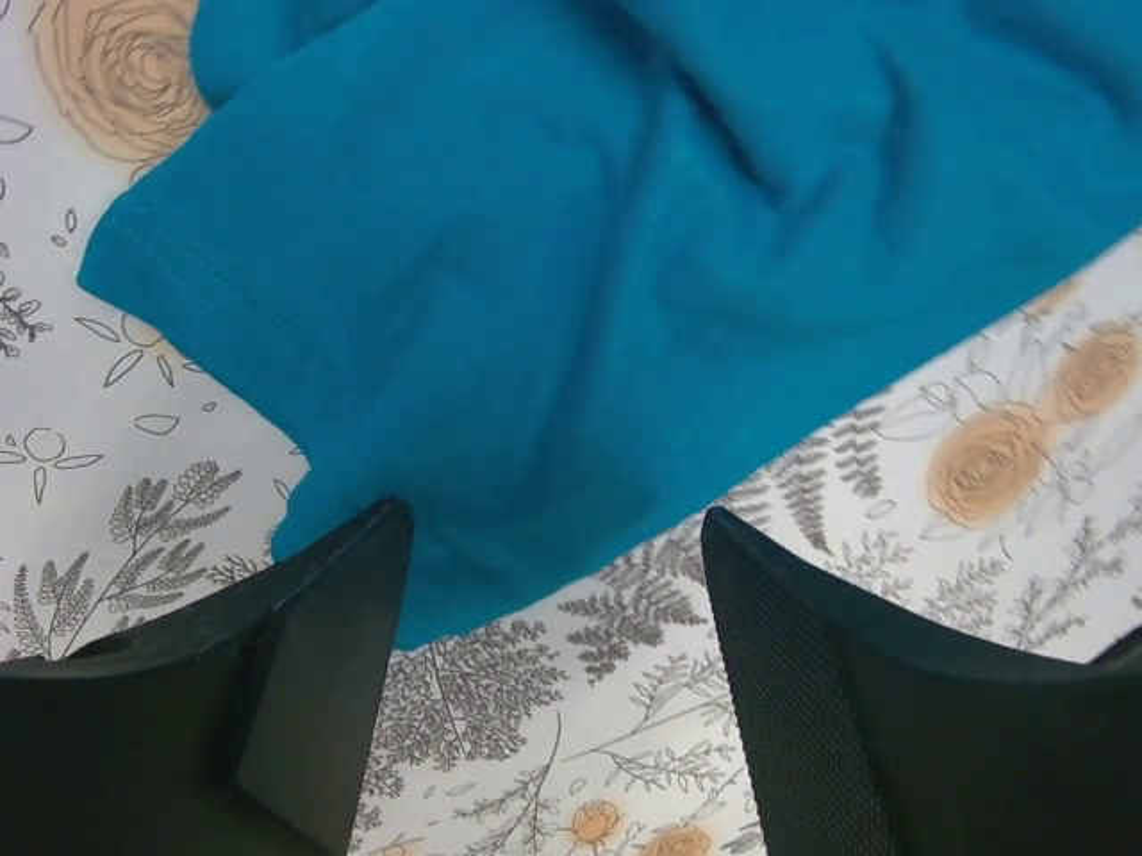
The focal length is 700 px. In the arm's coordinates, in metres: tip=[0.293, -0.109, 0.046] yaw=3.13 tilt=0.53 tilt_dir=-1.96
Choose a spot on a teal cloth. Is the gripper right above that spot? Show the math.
Teal cloth: at (545, 263)
Spot straight below the gripper: (532, 477)
Error right in the picture: about 0.002 m
Error up in the picture: about 0.051 m
Picture right, in the arm's axes = (cos(yaw), sin(yaw)) = (cos(3.13), sin(3.13)) = (-1.000, 0.012)
Picture up, in the arm's axes = (-sin(yaw), cos(yaw)) = (-0.012, -1.000)
Move = error right * picture right + error up * picture up = 0.002 * (-1.000, 0.012) + 0.051 * (-0.012, -1.000) = (-0.003, -0.051) m
Goal = tip + move = (0.293, -0.109) + (-0.003, -0.051) = (0.290, -0.160) m
Length of the move = sqrt((-0.003)^2 + (-0.051)^2) = 0.051 m
Lined up (within 0.02 m)? 0.051 >= 0.02, so no
